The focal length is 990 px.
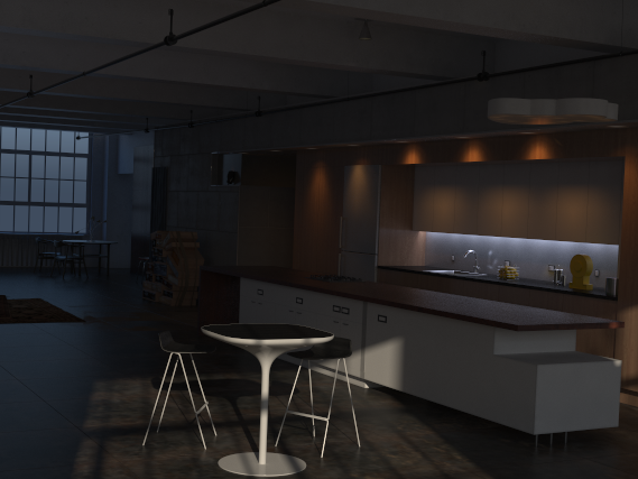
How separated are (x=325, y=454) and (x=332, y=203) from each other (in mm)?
7900

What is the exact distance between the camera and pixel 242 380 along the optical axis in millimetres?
10249

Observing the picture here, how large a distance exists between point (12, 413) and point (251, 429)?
6.68ft

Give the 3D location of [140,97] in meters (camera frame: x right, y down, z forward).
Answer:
(-2.93, -2.34, 16.29)

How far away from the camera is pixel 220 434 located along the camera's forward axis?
7819 millimetres

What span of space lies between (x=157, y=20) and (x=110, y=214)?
1635 centimetres

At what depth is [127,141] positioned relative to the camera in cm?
2547

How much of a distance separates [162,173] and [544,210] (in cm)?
1021

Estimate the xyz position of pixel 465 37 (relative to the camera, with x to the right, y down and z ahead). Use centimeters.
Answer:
(180, -248, 1226)

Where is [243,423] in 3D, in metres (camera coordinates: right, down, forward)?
(-0.63, 1.54, 8.26)

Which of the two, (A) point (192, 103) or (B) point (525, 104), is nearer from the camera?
(B) point (525, 104)

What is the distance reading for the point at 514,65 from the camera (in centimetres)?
1219

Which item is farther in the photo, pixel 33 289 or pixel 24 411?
pixel 33 289

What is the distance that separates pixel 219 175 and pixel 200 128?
1.14m

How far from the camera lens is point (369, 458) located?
7.27 metres

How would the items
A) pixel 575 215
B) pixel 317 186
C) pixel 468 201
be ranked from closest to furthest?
1. pixel 575 215
2. pixel 468 201
3. pixel 317 186

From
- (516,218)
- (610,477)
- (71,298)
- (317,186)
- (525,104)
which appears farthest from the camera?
(71,298)

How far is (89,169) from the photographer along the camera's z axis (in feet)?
86.5

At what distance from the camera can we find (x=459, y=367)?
8.65 metres

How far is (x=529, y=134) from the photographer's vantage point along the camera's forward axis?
10972mm

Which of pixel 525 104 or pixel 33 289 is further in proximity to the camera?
pixel 33 289

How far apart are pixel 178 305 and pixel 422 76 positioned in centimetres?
710

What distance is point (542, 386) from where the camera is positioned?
781cm
